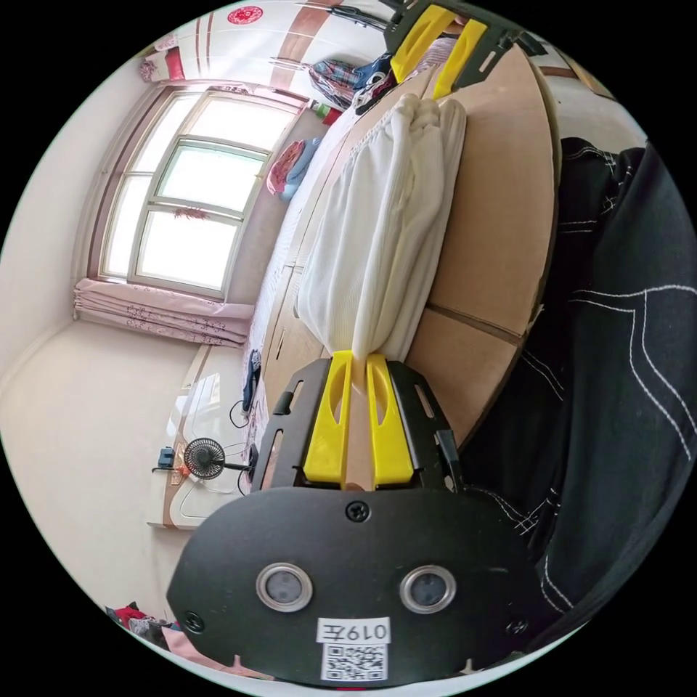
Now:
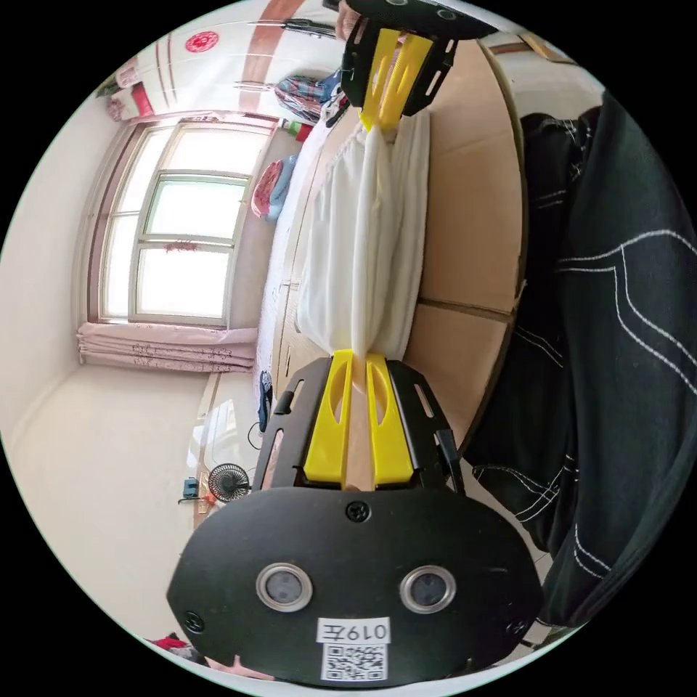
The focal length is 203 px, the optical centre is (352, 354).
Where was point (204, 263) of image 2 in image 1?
[210, 232]
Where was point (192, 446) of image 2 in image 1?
[174, 415]
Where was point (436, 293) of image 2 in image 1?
[446, 301]
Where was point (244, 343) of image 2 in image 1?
[239, 319]
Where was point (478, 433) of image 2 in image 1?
[466, 449]
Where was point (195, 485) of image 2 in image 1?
[171, 455]
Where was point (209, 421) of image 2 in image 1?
[193, 392]
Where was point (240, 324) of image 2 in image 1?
[238, 299]
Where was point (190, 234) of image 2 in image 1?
[201, 202]
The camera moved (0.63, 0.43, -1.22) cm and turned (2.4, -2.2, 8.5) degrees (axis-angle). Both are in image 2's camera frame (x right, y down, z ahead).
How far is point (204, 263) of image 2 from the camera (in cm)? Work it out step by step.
In image 1: (210, 232)
Lens distortion: too large to triangulate
Depth ≈ 277.1 cm
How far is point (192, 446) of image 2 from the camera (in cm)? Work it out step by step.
In image 1: (174, 415)
Lens distortion: too large to triangulate
Depth ≈ 165.4 cm
